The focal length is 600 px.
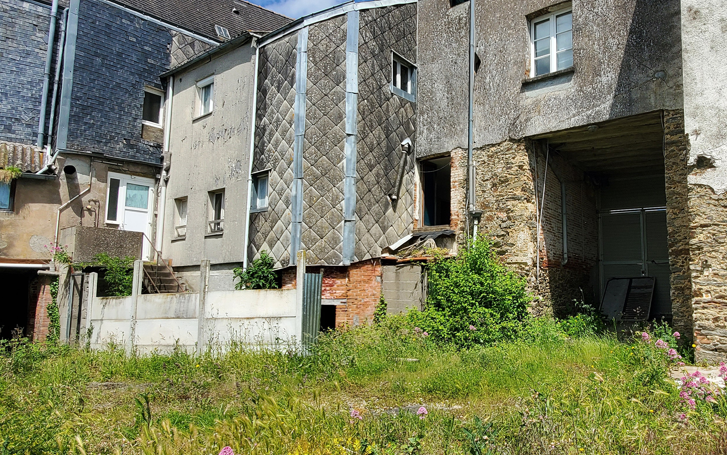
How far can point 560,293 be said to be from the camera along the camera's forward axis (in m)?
13.3

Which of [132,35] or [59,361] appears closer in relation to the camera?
[59,361]

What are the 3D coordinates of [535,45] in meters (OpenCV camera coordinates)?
(3.62, -3.82, 12.56)

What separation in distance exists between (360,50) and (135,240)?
7.80 m

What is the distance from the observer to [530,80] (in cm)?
1225

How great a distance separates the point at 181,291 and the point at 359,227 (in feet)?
19.3

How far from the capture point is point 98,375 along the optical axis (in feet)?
33.1

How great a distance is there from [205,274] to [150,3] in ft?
38.7

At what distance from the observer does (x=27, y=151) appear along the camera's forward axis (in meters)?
15.8

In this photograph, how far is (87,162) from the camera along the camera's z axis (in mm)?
16227

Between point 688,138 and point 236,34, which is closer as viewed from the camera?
point 688,138

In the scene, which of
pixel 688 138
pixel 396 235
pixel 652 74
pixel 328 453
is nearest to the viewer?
pixel 328 453

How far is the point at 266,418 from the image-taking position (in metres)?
4.68

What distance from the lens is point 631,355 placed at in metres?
7.42

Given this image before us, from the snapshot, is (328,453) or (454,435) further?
(454,435)

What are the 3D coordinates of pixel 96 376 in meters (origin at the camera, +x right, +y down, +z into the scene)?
(-4.38, 2.44, 10.06)

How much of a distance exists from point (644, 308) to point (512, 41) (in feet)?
22.4

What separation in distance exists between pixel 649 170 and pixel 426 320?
24.5 feet

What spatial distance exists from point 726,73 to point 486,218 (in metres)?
5.38

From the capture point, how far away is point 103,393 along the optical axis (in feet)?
26.0

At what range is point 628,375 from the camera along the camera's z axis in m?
6.40

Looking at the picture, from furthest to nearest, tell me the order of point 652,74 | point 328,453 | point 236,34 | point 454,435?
point 236,34
point 652,74
point 454,435
point 328,453

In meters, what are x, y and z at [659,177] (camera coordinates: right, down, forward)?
(7.43, -1.24, 14.89)
